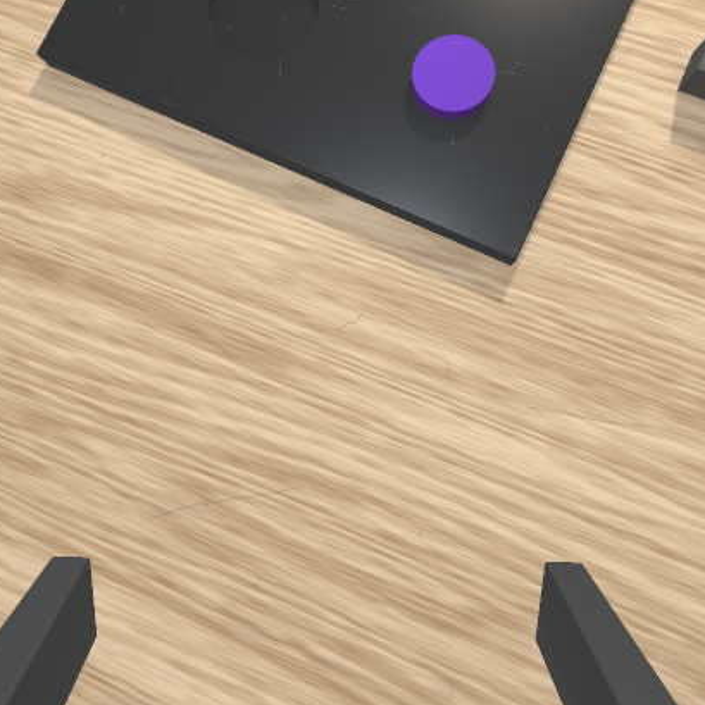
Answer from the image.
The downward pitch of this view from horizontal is 85 degrees.
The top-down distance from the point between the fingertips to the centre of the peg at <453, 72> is 0.169 m.
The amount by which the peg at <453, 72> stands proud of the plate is 0.007 m.
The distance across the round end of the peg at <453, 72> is 0.031 m.
